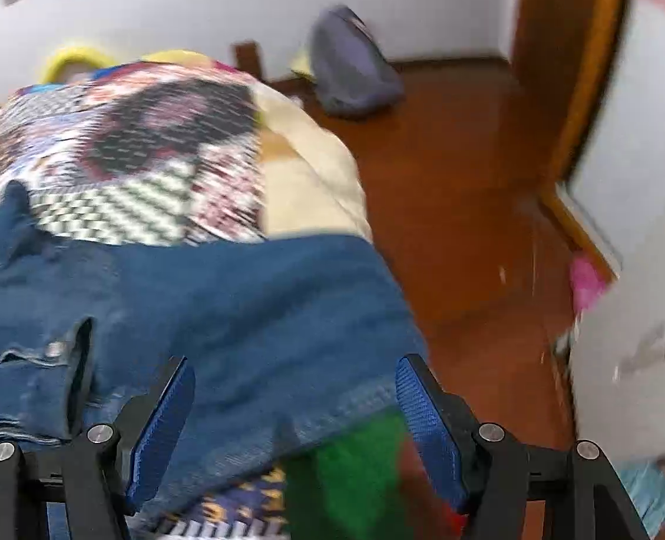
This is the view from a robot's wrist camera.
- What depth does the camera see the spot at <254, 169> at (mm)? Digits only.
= 339
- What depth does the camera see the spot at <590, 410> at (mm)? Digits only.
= 587
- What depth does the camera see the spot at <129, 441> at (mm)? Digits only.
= 66
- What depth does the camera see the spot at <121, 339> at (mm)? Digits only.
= 219
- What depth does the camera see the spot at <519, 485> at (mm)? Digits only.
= 58
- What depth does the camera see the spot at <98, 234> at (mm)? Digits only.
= 319
